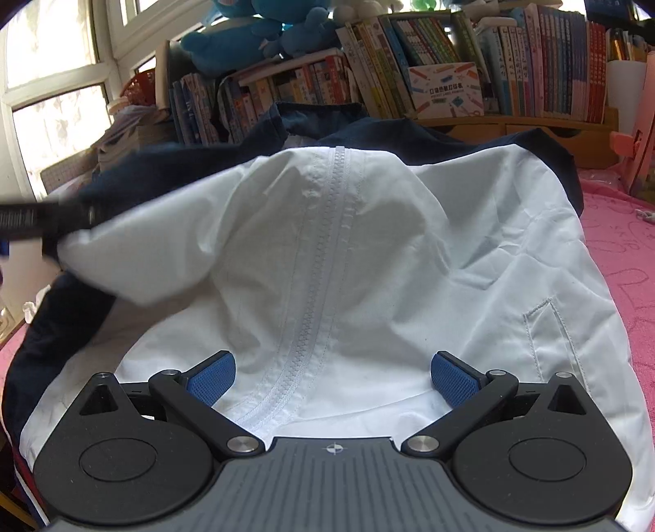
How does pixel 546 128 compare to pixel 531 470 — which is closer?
pixel 531 470

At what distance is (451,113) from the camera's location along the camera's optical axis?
1.349 feet

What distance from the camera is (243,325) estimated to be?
6.23 inches

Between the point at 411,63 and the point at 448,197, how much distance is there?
0.41 meters

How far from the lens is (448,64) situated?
36.8cm

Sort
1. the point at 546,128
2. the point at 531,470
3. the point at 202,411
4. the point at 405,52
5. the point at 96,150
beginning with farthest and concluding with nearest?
the point at 96,150 > the point at 405,52 > the point at 546,128 > the point at 202,411 > the point at 531,470

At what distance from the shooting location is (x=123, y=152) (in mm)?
491

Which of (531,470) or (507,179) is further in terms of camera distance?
(507,179)

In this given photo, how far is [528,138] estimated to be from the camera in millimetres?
189

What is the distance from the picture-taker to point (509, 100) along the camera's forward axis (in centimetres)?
38.1

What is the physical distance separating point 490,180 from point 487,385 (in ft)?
0.52

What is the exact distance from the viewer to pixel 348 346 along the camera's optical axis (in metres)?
0.14

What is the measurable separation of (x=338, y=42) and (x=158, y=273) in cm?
53.0

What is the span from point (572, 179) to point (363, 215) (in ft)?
0.60

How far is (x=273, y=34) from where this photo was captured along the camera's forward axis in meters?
0.43

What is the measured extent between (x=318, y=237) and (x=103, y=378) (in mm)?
119

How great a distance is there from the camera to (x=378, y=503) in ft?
0.13

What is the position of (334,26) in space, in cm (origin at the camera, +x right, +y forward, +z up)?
(-0.1, 42.0, 47.0)

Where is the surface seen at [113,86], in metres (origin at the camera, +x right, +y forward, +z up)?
(-0.702, 0.628, 0.620)

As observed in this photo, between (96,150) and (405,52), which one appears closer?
(405,52)

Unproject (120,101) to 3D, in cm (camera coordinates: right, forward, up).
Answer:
(-48.5, 47.3, 40.7)

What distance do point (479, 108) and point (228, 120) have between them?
45.1 centimetres

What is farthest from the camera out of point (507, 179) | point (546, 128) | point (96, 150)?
point (96, 150)
